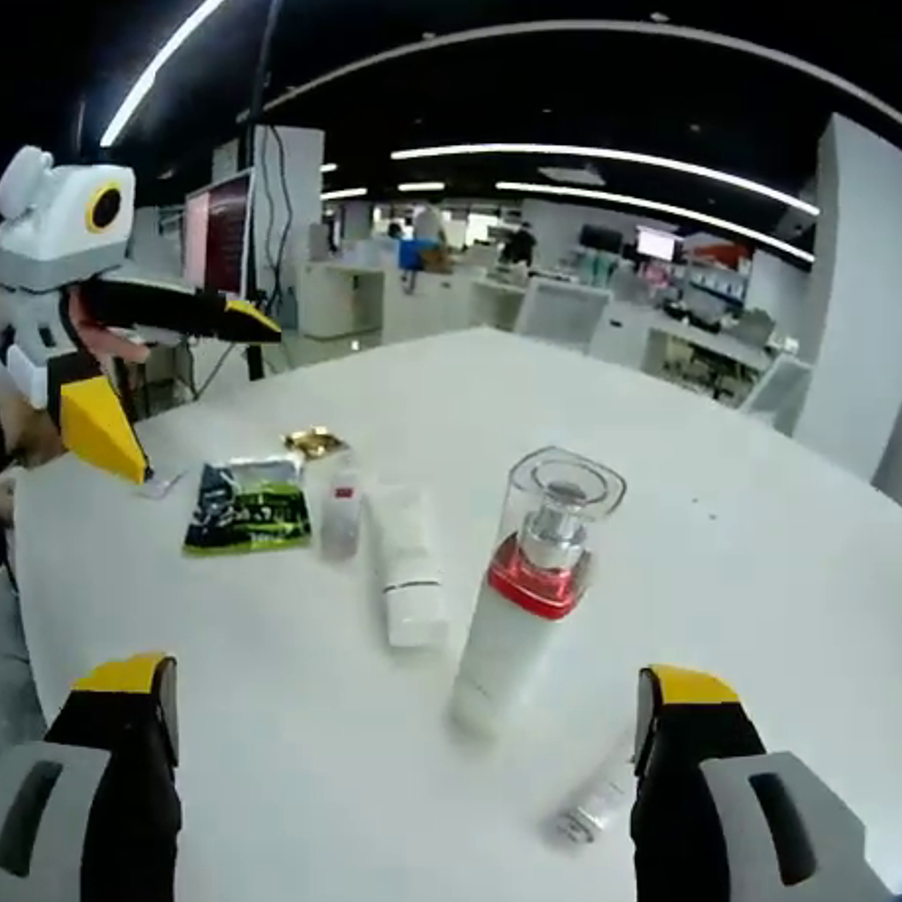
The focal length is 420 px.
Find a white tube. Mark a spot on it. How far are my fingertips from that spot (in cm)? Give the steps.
Where the fingertips would meet: at (433, 647), depth ≈ 12.8 cm
White tube: at (399, 507), depth ≈ 37.0 cm
Ahead = object depth − fingertip depth = 37.0 − 12.8 = 24.2 cm
Right of the fingertips ≈ -1.0 cm
Down from the fingertips ≈ -2.8 cm
Total distance = √(ahead² + right² + down²) = √(24.2² + (-1.0)² + (-2.8)²) = 24.4 cm
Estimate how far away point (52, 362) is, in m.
0.12
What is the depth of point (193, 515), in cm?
36.3
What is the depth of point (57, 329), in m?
0.14
